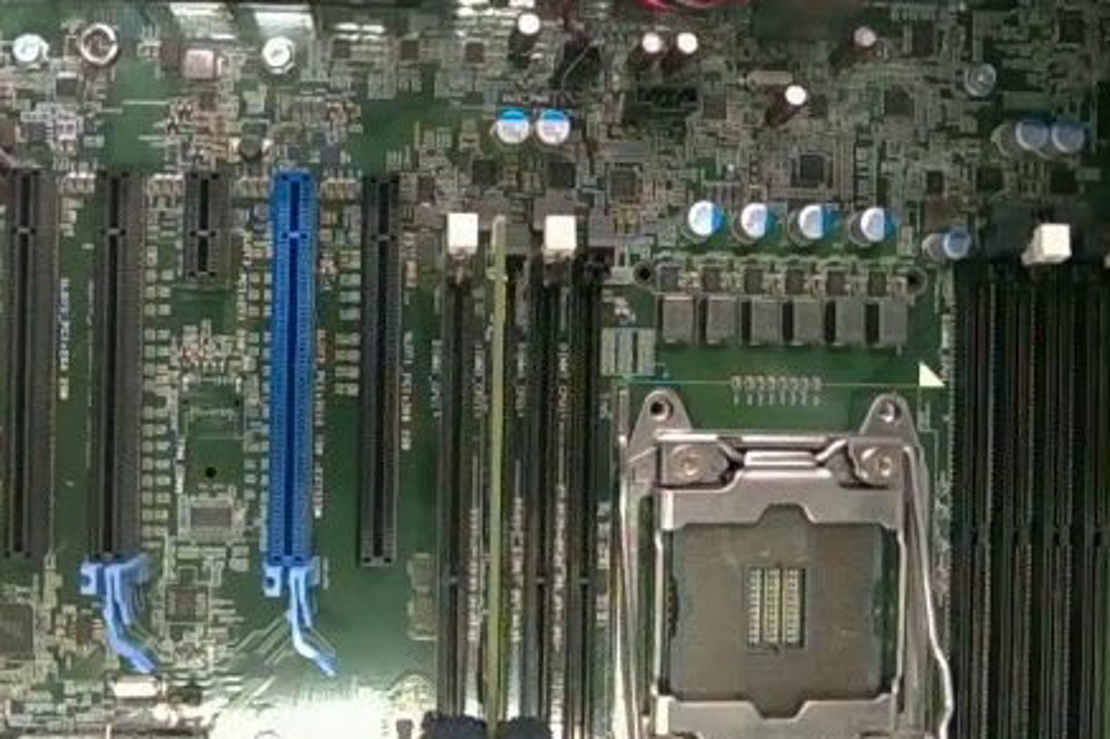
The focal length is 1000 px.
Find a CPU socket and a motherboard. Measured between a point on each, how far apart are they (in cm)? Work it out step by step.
CPU socket: at (778, 608), depth ~ 23.9 cm
Motherboard: at (326, 379), depth ~ 23.8 cm
Gap across the image ~ 12.1 cm
Depth gap = 23.9 - 23.8 = 0.1 cm
Distance = sqrt(gap across the image**2 + depth gap**2) = sqrt(12.1**2 + 0.1**2) = 12.1 cm
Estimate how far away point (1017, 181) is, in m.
0.244
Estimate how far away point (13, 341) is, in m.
0.228
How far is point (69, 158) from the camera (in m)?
0.236
